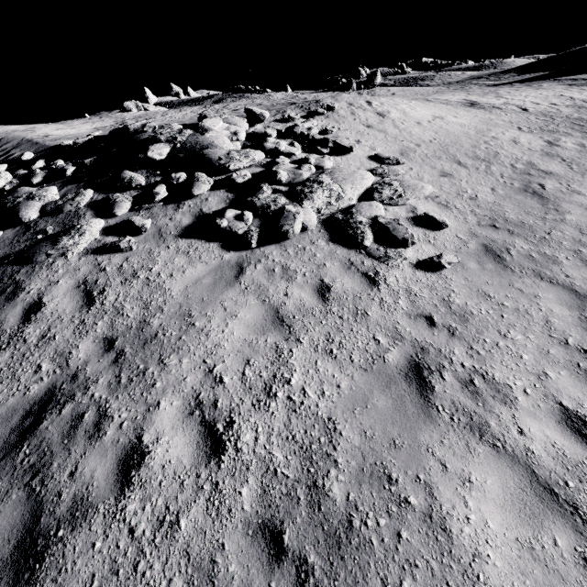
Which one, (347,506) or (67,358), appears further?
(67,358)

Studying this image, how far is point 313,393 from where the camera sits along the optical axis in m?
4.43

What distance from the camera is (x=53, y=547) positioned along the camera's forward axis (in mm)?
3229

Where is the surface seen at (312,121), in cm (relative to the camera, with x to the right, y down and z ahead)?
(78, -713, 1216)

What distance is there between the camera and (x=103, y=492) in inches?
140

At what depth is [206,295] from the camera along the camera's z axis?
597cm

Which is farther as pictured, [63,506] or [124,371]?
[124,371]

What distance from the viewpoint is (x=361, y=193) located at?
844cm

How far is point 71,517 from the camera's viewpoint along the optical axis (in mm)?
3412

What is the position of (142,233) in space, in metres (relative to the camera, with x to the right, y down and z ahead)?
(-3.80, -1.51, 7.40)

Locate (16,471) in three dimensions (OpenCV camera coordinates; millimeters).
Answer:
(-3642, 2349, 3865)

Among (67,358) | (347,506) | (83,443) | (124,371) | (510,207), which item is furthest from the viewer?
(510,207)

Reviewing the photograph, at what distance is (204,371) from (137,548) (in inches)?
85.4

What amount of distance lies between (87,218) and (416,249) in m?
8.63

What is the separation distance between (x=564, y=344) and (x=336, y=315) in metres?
3.74

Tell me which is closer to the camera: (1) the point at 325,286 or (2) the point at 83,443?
(2) the point at 83,443

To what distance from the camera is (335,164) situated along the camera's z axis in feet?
32.6

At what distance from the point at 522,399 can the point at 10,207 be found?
13.0 meters

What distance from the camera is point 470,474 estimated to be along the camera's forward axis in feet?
11.3

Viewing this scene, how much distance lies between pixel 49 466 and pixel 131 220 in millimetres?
5583

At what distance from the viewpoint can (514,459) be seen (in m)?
3.57

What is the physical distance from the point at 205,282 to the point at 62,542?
430 centimetres

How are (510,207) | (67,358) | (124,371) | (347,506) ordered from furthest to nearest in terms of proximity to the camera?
1. (510,207)
2. (67,358)
3. (124,371)
4. (347,506)
